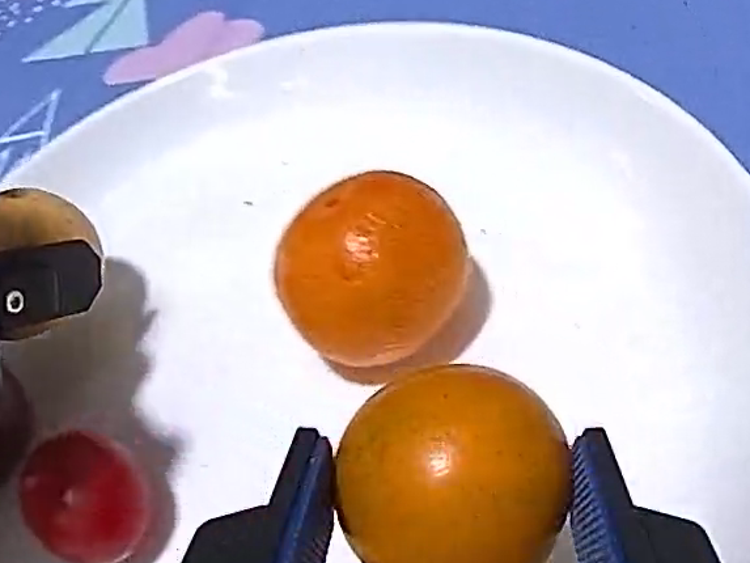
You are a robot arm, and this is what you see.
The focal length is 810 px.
Prompt: I'd like to know the width of the small orange at [372, 267]. [cm] Number only.
Response: 4

Prompt: Estimate the camera's range to the small orange at [372, 267]. [cm] Number only.
Response: 18

Prompt: the depth at the white oval plate? [cm] Number only.
Response: 20

